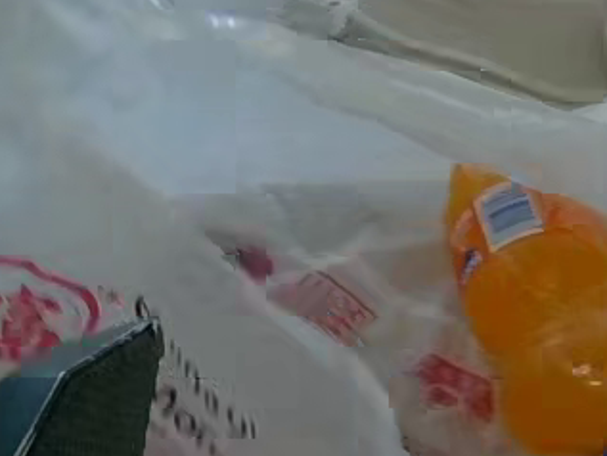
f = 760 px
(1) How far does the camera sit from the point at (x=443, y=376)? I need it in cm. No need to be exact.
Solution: 26 centimetres
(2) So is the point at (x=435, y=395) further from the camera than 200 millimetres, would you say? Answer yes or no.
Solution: Yes
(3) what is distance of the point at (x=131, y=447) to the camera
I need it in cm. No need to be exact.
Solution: 9 centimetres
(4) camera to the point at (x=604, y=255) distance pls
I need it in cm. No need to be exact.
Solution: 22 centimetres
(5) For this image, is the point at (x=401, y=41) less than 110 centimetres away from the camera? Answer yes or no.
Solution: Yes
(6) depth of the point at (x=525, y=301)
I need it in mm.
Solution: 230 millimetres
